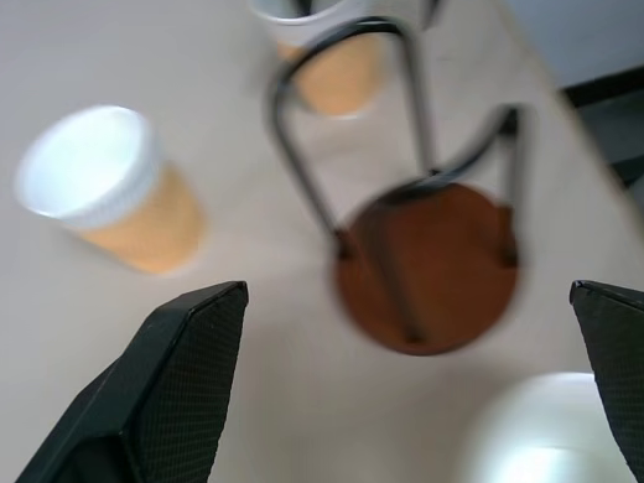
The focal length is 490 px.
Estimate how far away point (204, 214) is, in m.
0.326
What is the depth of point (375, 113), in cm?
33.5
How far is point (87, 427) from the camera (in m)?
0.058
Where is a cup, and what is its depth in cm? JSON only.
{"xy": [97, 172], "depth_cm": 28.4}
